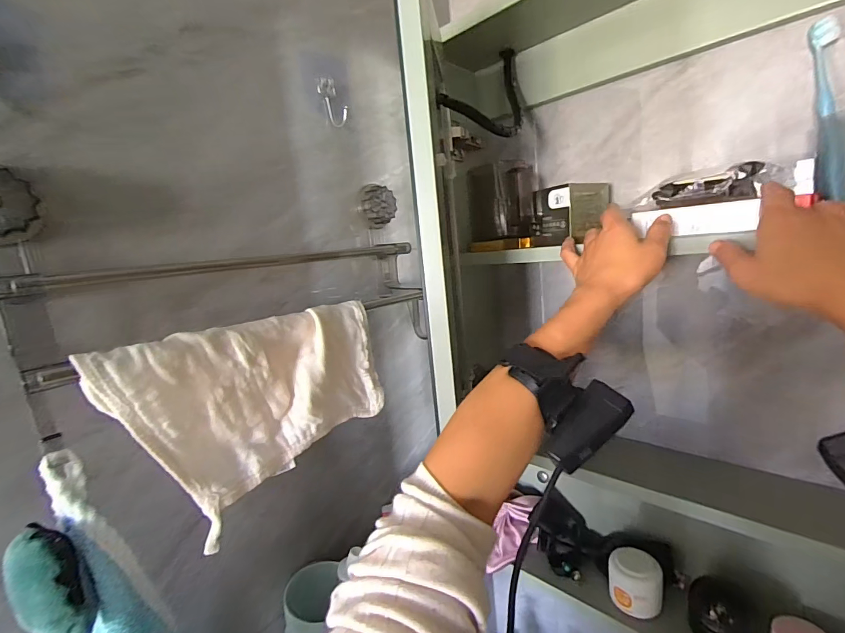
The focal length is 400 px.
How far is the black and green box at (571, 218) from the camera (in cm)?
51.0
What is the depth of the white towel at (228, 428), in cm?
32.4
